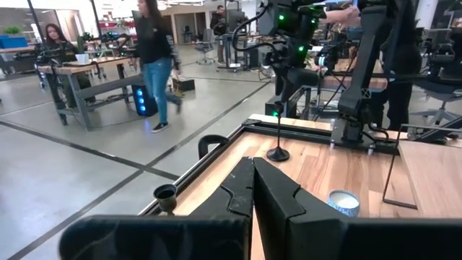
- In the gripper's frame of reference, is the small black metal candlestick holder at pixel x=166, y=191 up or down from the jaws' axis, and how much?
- You'd move 13.5 centimeters down.
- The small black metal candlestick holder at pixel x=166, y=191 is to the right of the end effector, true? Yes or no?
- No
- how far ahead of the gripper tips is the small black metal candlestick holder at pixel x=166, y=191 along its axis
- Looks like 18.4 centimeters.
